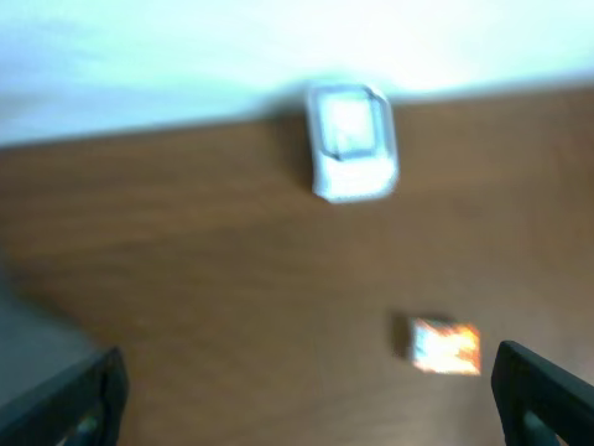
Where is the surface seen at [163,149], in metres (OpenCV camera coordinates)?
(-0.174, -0.097, 0.534)

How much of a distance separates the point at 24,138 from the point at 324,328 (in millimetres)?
446

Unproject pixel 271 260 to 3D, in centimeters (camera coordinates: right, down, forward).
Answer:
(-3.1, 4.7, 49.9)

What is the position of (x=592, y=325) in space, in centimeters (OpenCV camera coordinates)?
(38.8, 13.4, 50.7)

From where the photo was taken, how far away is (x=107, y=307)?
1.532 feet

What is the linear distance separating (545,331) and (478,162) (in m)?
0.243

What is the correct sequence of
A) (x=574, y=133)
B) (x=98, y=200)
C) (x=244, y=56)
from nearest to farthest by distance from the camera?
(x=244, y=56) < (x=98, y=200) < (x=574, y=133)

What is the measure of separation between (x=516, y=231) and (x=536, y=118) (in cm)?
19.6

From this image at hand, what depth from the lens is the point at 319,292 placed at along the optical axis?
492 mm

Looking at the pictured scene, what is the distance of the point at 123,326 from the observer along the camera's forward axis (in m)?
0.462

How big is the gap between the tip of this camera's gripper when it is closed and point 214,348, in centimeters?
39.5

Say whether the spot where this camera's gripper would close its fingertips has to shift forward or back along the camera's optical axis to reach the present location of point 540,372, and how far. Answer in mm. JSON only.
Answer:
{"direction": "back", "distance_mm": 18}

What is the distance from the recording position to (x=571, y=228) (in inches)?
21.61

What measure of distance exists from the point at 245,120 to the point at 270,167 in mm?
78

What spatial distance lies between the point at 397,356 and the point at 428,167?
0.260 m

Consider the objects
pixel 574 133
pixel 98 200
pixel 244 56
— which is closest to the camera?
pixel 244 56

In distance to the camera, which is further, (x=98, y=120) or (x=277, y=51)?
(x=98, y=120)

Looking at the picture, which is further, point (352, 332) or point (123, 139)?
point (123, 139)

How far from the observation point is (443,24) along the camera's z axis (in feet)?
1.527

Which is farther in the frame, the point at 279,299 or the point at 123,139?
the point at 123,139

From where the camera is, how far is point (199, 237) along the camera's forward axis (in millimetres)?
501

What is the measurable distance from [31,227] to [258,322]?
11.54 inches

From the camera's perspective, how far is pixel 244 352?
463mm

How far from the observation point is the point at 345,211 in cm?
52.8

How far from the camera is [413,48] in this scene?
19.67 inches

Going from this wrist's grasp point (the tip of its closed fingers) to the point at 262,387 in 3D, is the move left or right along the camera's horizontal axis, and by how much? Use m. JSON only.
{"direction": "left", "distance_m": 0.041}

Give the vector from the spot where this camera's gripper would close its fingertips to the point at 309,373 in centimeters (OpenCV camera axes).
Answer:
(1.2, 13.9, 36.6)
